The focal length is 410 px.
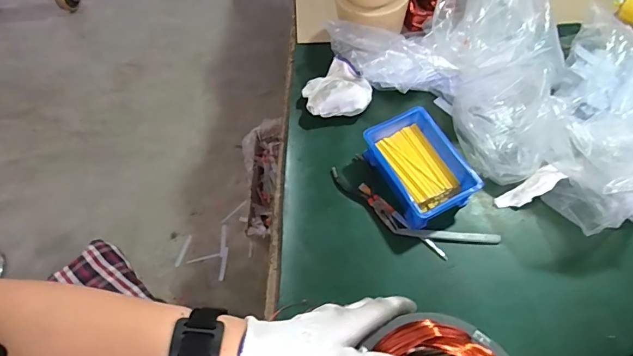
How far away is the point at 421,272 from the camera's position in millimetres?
534

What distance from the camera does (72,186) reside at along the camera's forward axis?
163.8 centimetres

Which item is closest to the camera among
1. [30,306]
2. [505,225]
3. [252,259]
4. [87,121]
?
[30,306]

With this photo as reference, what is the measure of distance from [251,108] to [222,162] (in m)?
0.247

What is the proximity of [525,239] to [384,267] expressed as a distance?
190 millimetres

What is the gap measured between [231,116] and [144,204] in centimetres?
47.4

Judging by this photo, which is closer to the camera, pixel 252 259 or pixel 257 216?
pixel 257 216

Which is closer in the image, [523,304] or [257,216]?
[523,304]

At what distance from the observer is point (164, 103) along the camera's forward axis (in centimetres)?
183.4

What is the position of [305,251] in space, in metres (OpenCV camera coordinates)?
(-0.014, 0.099, 0.554)

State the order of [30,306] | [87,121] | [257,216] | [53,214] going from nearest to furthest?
[30,306] → [257,216] → [53,214] → [87,121]

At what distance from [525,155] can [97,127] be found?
6.036ft

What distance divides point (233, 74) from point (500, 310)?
152.2 centimetres

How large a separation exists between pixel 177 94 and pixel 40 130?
59.9 cm

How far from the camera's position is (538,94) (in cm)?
59.9

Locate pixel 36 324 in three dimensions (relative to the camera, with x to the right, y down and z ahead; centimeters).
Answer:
(-19.0, 9.9, 27.8)

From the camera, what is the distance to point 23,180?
165.1 centimetres

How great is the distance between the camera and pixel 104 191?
1.597m

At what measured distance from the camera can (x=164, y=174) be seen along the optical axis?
1604mm

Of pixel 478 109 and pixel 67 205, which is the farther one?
pixel 67 205

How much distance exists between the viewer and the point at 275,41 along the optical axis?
1731 mm

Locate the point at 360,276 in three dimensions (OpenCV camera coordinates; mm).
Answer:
(58, 129, 539)

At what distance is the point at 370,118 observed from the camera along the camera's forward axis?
650 millimetres
